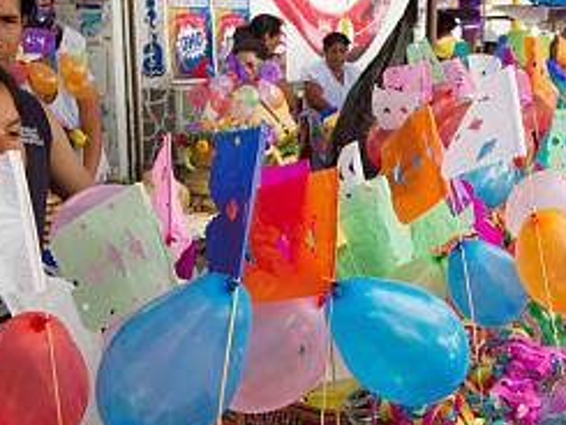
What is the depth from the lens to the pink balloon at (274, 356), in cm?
119.0
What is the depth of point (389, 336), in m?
1.197
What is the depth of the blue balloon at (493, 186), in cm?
209.2
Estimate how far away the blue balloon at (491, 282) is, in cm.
168.5
